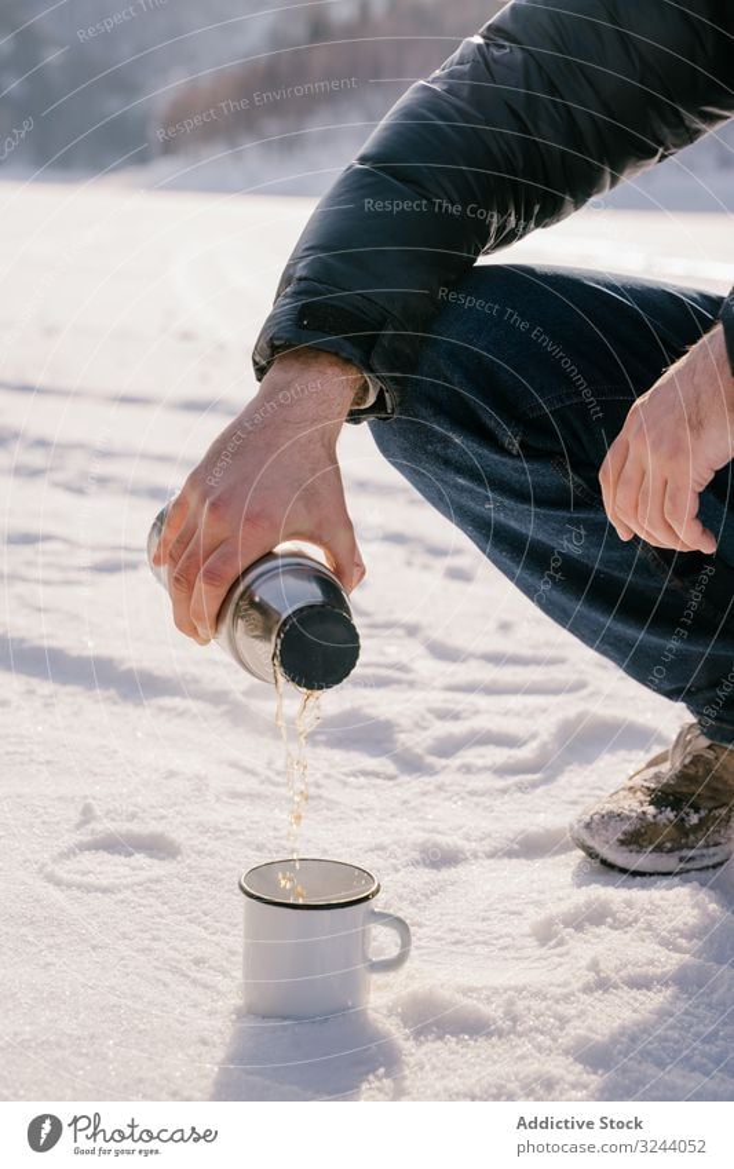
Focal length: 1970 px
Q1. Does the metal thermos flask located at (282, 618) have a width larger than 20cm? (yes/no)
A1. no

Q2. Across, is the white enamel mug located at (313, 939) bigger than 15cm? (yes/no)
A2. no

Q3. Edge to edge, how wide is the black thermos cap located at (317, 646)? Tell me briefly.
A3. 4.7cm wide.

Q4. What's the depth to the metal thermos flask located at (282, 618)? Tell me briefly.
A4. Maybe 106.7cm.

Q5. How far into the scene is the black thermos cap located at (317, 646), counting from the camera? Tell me briefly.
A5. Approximately 106.4cm.

